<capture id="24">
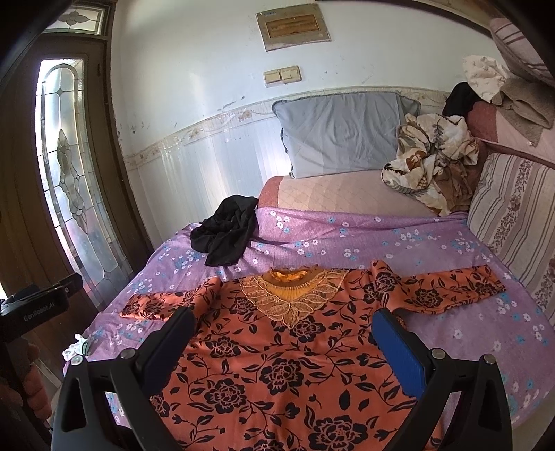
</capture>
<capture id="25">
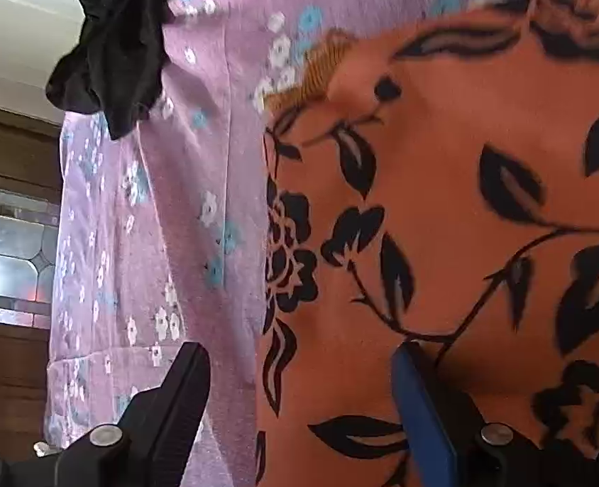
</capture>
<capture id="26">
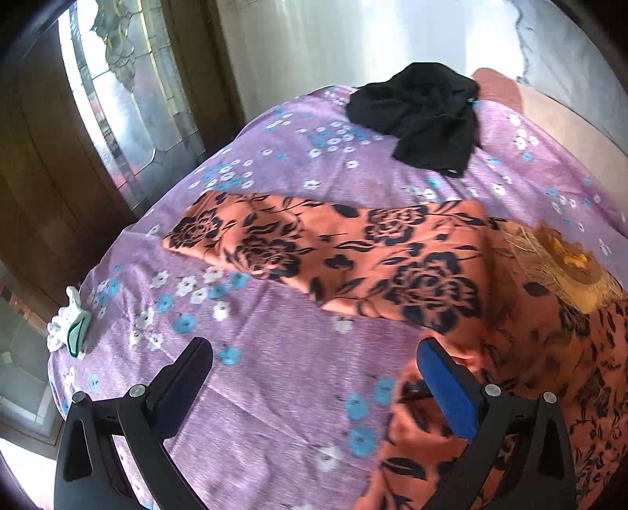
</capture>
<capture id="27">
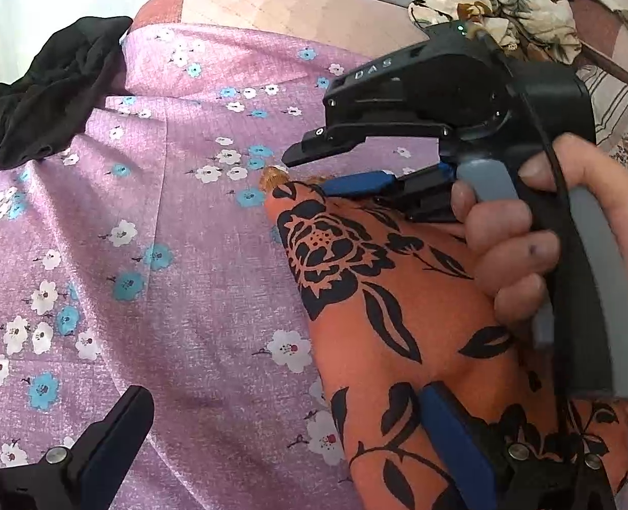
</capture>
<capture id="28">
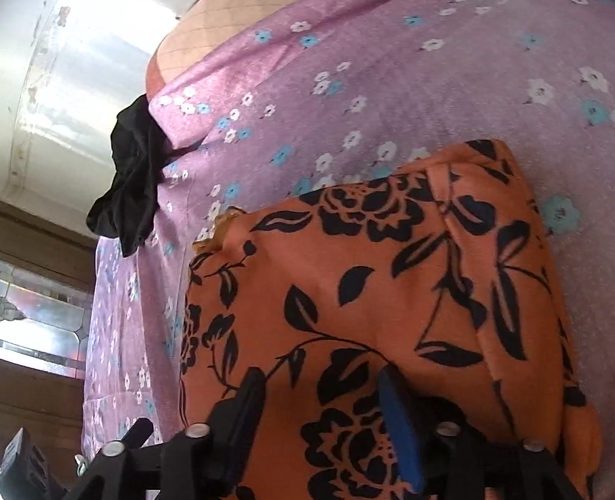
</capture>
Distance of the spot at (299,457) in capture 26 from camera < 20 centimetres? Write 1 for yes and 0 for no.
1
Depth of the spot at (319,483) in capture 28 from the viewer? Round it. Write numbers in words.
Nine centimetres.
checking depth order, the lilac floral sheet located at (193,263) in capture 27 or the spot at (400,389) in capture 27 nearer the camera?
The spot at (400,389) in capture 27.
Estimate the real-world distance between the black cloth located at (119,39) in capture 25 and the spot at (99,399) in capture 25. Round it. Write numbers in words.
Forty-two centimetres.
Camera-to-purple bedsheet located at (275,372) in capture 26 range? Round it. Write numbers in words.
Seventeen centimetres.
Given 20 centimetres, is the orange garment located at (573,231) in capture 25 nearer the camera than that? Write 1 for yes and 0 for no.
1
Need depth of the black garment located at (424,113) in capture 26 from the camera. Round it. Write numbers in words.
Thirty-one centimetres.
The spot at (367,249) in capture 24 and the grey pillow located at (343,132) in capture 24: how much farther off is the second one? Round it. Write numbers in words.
Thirteen centimetres.
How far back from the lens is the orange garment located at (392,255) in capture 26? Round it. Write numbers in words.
Twenty centimetres.
